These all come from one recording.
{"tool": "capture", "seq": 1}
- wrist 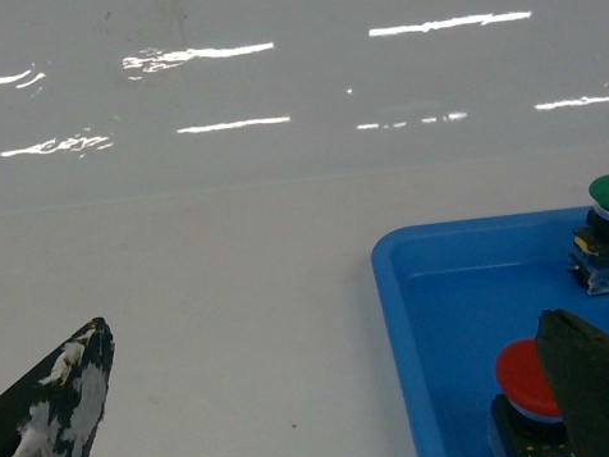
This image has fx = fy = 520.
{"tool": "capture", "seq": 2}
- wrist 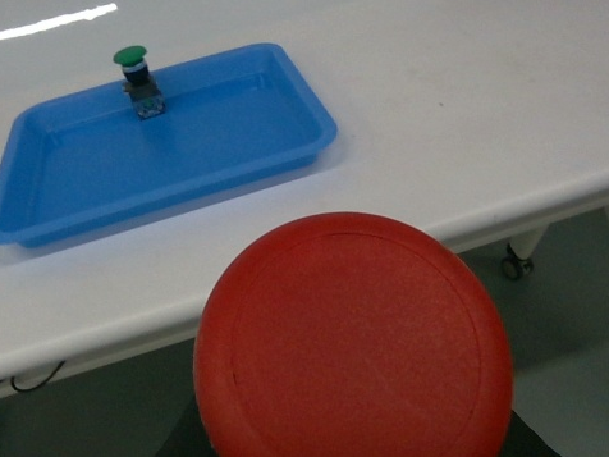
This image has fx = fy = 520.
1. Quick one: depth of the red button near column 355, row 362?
about 6.3 cm
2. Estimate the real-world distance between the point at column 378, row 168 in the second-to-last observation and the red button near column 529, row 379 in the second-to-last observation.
about 33.4 cm
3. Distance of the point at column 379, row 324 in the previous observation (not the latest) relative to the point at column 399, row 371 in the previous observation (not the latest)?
about 7.3 cm
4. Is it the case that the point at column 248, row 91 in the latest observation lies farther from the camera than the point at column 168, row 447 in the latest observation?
yes
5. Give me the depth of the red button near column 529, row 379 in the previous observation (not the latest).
about 22.0 cm
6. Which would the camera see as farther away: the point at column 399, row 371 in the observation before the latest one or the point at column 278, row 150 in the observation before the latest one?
the point at column 278, row 150 in the observation before the latest one
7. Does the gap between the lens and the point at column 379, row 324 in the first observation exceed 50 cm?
no
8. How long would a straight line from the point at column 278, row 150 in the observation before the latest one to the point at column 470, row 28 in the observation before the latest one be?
about 22.1 cm
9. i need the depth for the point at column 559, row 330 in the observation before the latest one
about 9.5 cm
